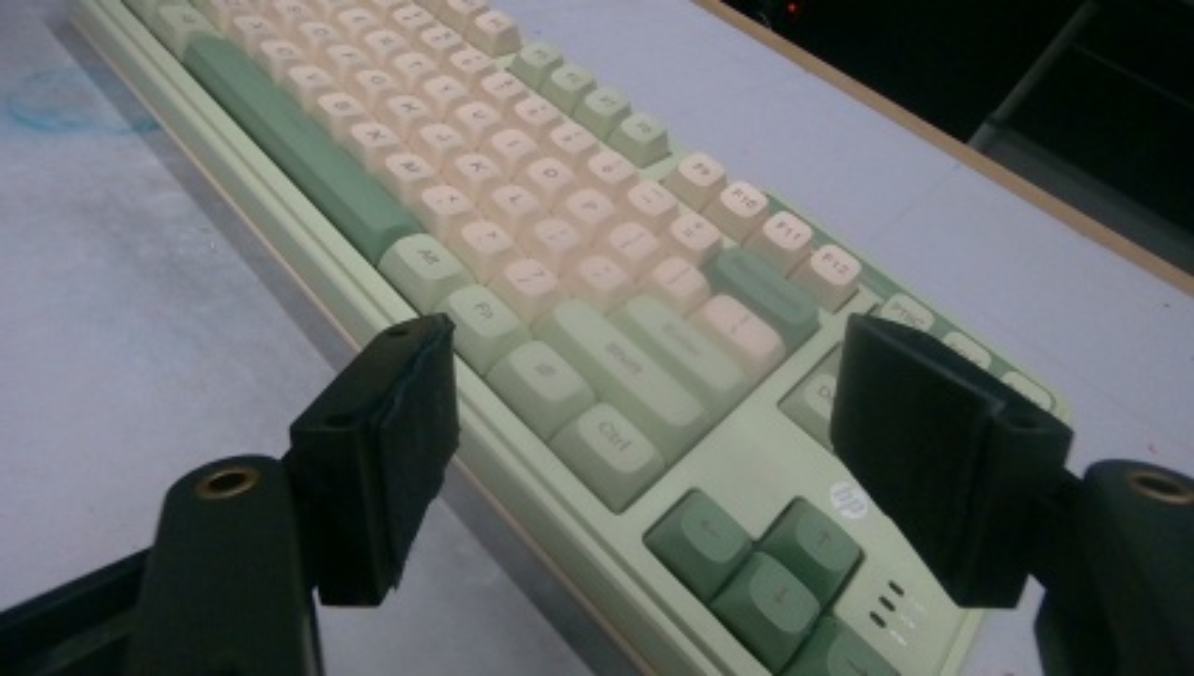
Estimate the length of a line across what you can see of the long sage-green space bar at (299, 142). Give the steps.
Real span ≈ 1.7 cm
Edge pixels: (276, 164), (317, 125)
Span in pixels = √((317 − 276)² + (164 − 125)²) = 57 px
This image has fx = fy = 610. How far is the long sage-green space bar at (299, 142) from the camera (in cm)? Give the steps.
Depth = focal length × real span / span in pixels = 610 × 1.7 / 57 = 18.2 cm
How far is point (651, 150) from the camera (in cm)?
22.3
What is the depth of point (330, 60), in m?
0.218
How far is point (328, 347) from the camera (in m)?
0.172
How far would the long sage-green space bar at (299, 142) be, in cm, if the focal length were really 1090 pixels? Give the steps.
Depth = focal length × real span / span in pixels = 1090 × 1.7 / 57 = 32.5 cm
